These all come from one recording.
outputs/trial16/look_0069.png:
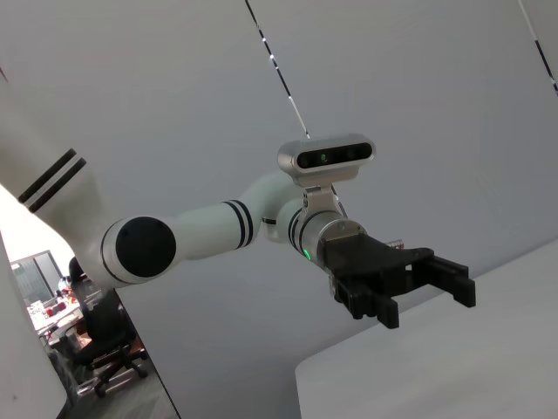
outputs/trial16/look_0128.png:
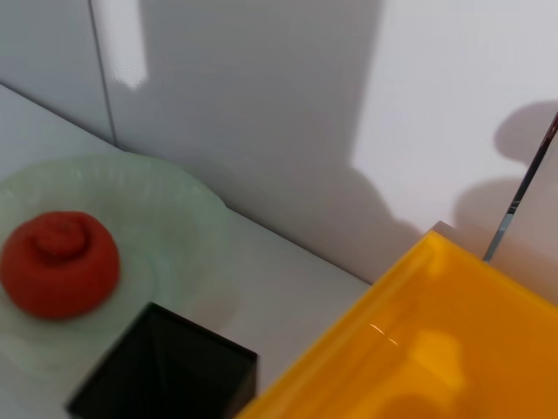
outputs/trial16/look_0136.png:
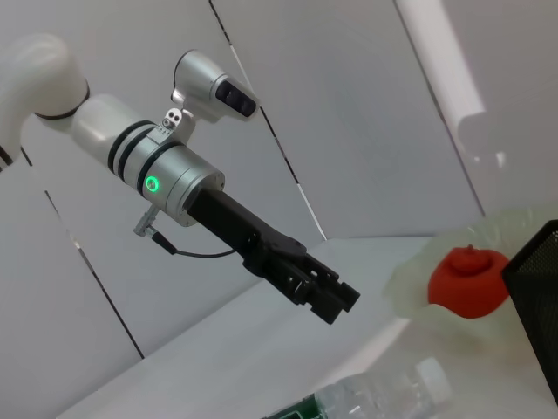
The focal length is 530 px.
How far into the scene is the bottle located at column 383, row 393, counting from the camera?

Approx. 0.437m

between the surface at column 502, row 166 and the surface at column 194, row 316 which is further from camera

The surface at column 194, row 316

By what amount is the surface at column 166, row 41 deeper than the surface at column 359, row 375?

Approx. 0.460m

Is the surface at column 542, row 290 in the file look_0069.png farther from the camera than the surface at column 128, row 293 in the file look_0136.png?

No

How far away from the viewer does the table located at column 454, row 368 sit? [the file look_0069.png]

Approx. 0.656m

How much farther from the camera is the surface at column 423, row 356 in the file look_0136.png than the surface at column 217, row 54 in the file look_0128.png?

0.075m

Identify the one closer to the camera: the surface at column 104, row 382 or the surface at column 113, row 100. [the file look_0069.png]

The surface at column 113, row 100

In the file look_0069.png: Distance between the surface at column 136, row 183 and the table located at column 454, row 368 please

Approx. 0.555m

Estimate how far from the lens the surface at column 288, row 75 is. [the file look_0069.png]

Approx. 0.866m

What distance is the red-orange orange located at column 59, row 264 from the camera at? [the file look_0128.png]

Approx. 0.400m

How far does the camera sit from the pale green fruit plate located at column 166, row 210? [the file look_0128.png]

Approx. 0.480m

